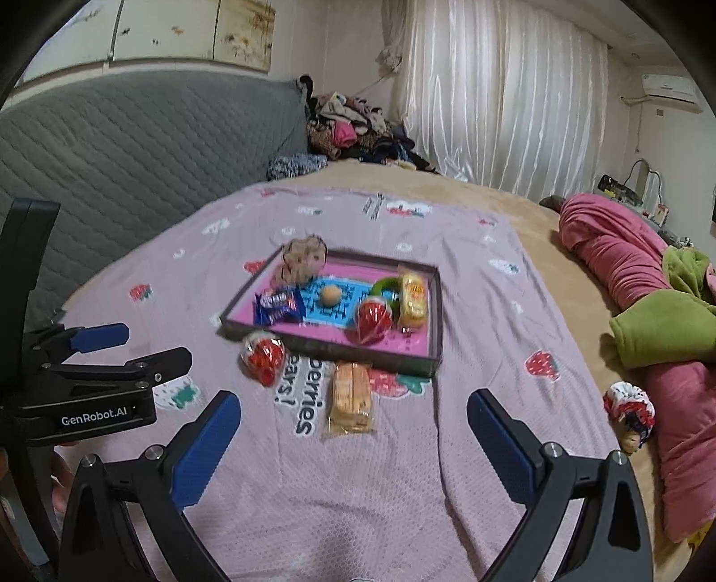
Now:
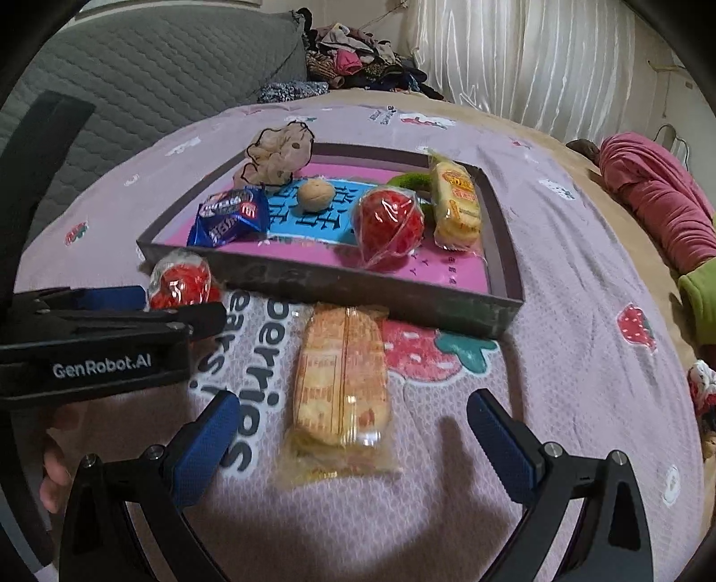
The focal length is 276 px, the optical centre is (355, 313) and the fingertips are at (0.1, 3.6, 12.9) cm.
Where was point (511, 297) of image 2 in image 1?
[438, 356]
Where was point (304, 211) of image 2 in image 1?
[324, 305]
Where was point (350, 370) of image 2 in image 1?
[356, 388]
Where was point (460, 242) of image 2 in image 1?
[413, 325]
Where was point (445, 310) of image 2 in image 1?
[400, 364]
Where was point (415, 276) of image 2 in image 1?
[386, 346]
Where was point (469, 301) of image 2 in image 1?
[412, 359]
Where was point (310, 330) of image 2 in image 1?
[337, 372]
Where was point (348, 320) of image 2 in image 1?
[354, 369]
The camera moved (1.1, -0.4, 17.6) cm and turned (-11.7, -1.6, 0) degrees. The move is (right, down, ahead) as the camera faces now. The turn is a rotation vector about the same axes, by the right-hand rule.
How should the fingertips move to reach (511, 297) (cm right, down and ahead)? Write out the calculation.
Match in image 1: (438, 356)
Lens distortion: too large to triangulate
Depth by eye ~ 16.1 cm
Right of the camera ~ 10.3 cm
Down from the camera ~ -1.0 cm
From the fingertips = (right, down, depth) - fingertips = (10.3, -1.0, 16.1) - (0.1, 3.6, 12.9) = (10.2, -4.6, 3.2) cm
Is that point where the fingertips would close? no
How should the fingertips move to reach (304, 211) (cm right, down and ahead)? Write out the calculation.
Match in image 1: (324, 305)
Lens distortion: too large to triangulate
Depth by eye ~ 24.4 cm
Right of the camera ~ -4.8 cm
Down from the camera ~ -9.6 cm
From the fingertips = (right, down, depth) - fingertips = (-4.8, -9.6, 24.4) - (0.1, 3.6, 12.9) = (-4.9, -13.2, 11.5) cm
Is that point where the fingertips would close? no
